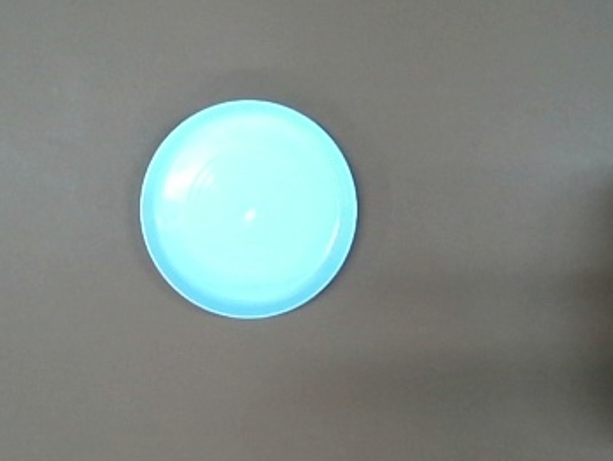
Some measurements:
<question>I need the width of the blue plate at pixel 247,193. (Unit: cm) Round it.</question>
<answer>Approximately 19 centimeters</answer>
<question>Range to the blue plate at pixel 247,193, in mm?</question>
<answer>Approximately 589 millimeters</answer>
